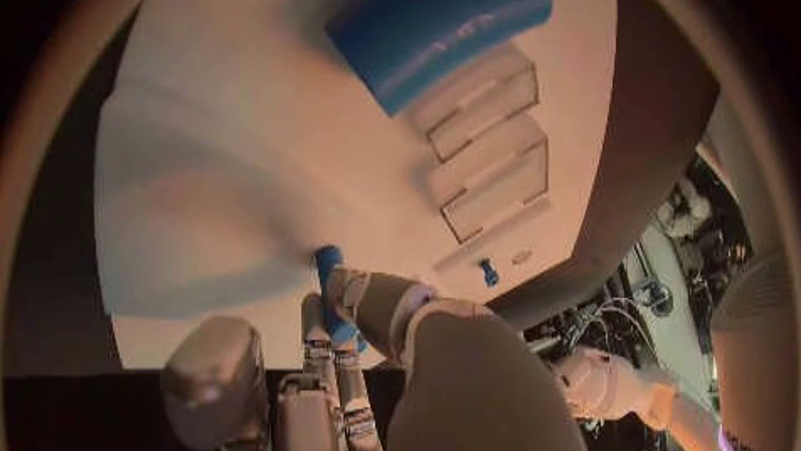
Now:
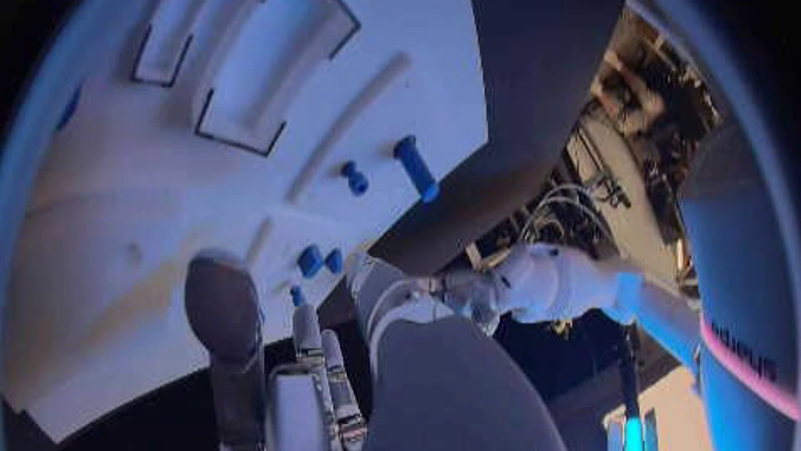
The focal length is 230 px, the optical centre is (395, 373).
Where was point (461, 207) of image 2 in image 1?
[532, 303]
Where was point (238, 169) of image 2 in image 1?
[419, 239]
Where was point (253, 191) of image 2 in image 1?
[417, 258]
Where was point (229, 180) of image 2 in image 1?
[409, 244]
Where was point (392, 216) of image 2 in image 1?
[486, 302]
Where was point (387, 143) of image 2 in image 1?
[510, 254]
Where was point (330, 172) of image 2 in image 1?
[469, 264]
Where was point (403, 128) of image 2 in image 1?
[523, 246]
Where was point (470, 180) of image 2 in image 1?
[546, 284]
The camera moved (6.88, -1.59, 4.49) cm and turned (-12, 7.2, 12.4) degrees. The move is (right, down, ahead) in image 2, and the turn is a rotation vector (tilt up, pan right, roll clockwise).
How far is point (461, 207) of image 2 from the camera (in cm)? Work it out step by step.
In image 1: (532, 303)
Lens distortion: too large to triangulate
Estimated depth ≈ 35.6 cm
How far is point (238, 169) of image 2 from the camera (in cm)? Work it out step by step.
In image 1: (419, 239)
Lens distortion: too large to triangulate
Estimated depth ≈ 9.4 cm
